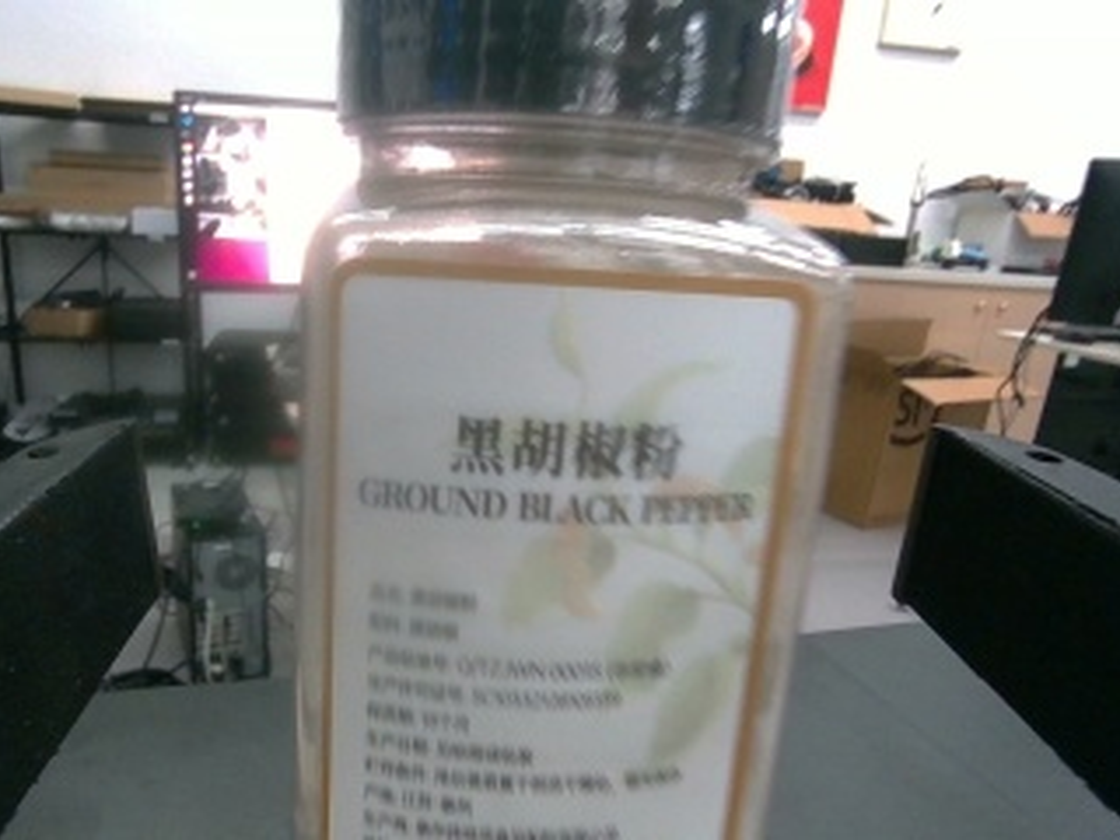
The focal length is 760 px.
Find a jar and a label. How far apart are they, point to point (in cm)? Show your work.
Jar: pixel (575, 323), depth ~ 8.5 cm
Label: pixel (565, 407), depth ~ 8.6 cm
Gap in the image plane ~ 0.9 cm
Depth gap = 8.6 - 8.5 = 0.1 cm
Distance = sqrt(gap in the image plane**2 + depth gap**2) = sqrt(0.9**2 + 0.1**2) = 0.9 cm
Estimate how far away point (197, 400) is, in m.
2.60
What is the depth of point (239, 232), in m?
1.43
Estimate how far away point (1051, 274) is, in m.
2.89
